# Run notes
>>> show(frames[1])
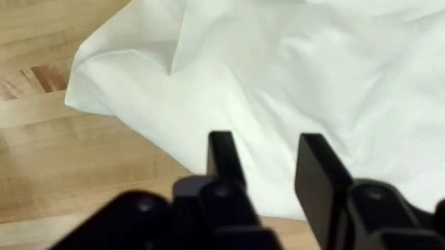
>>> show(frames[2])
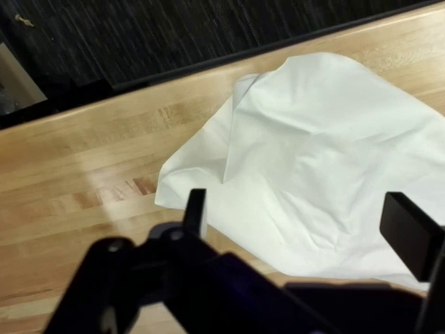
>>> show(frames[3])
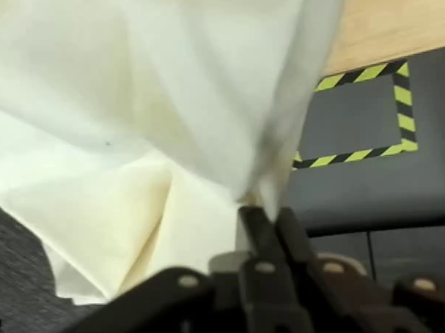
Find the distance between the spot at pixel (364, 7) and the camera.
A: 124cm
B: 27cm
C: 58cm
C
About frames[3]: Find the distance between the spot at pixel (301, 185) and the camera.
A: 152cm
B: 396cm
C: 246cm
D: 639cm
C
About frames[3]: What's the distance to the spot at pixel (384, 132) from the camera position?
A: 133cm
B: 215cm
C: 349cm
B
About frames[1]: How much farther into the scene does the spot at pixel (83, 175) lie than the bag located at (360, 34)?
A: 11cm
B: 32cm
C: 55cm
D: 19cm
D
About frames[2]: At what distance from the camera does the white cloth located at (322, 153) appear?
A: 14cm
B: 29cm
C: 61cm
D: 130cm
B
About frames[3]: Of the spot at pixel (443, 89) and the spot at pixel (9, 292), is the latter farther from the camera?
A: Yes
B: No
A
